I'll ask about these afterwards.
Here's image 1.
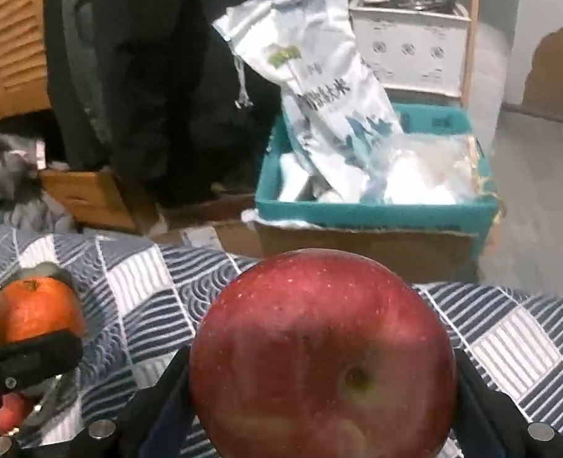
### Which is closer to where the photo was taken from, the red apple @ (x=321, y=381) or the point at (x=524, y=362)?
the red apple @ (x=321, y=381)

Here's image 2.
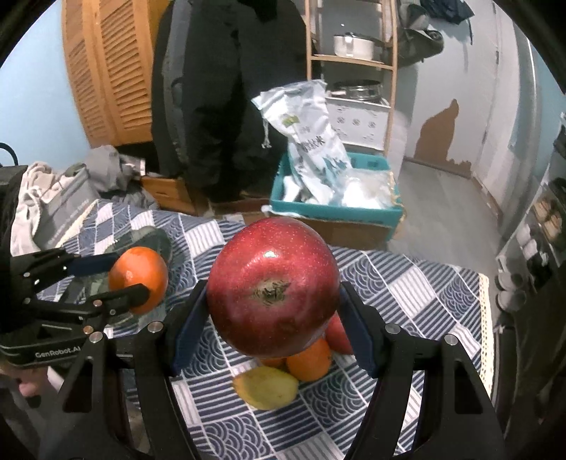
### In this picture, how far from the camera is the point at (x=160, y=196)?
1015 mm

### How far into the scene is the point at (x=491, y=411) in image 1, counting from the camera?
72 mm

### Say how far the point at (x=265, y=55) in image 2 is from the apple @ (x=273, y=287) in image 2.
666 mm

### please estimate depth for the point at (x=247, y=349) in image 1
85 mm

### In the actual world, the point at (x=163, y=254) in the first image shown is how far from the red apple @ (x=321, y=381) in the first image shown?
395 mm

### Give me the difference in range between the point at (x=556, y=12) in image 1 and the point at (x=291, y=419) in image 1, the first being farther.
936 mm

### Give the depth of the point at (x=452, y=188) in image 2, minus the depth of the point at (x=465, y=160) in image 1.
672 mm

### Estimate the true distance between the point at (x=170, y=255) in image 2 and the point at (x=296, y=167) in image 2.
403 mm

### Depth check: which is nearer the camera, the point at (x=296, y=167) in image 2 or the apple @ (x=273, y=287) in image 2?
the apple @ (x=273, y=287) in image 2

